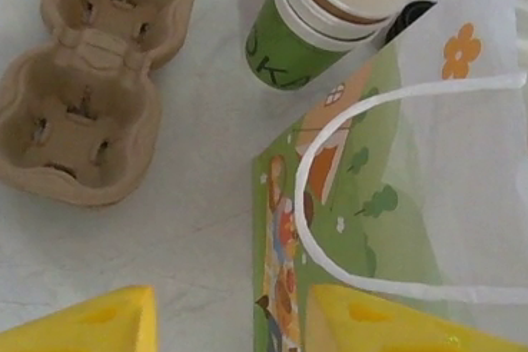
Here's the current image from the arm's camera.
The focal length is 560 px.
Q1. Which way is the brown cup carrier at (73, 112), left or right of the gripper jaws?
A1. Easy: left.

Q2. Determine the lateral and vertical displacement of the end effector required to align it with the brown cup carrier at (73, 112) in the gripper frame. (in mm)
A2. The gripper should go 111 mm to the left and 112 mm down.

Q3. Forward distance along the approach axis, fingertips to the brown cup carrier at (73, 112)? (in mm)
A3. That'd be 295 mm.

